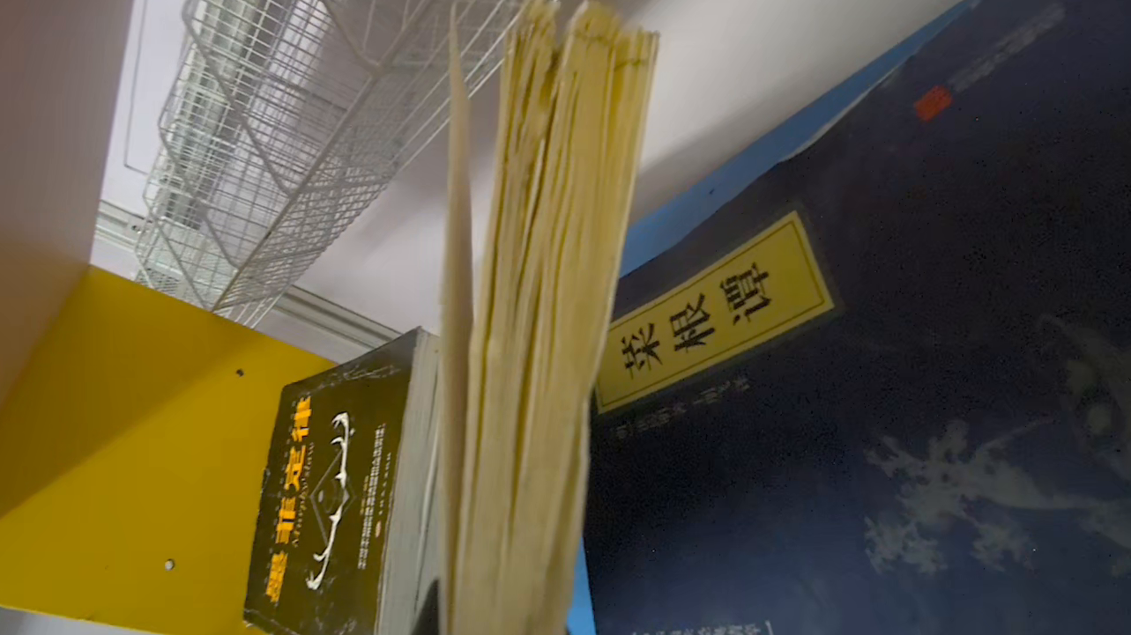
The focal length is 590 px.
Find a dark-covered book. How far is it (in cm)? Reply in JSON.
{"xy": [343, 567], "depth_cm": 29.3}
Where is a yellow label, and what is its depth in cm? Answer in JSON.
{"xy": [760, 292], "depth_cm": 17.5}
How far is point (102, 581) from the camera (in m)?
0.363
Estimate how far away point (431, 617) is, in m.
0.080
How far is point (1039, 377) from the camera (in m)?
0.118
